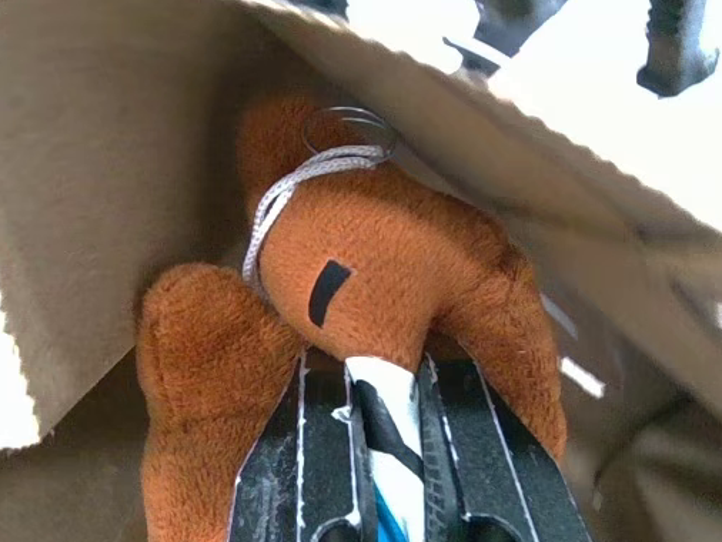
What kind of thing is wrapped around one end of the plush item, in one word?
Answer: Cord
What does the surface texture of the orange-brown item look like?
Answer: Soft and fuzzy
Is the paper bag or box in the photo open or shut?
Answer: It is open at the top.
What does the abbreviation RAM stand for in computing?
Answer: Random access memory
i need the depth for pixel (393,344)
Use centimeters. Round it.
Answer: 8 centimetres
How far off is the brown plush toy at (370,274) from whoever took this picture (centimeters)? Round it.
Answer: 8 centimetres
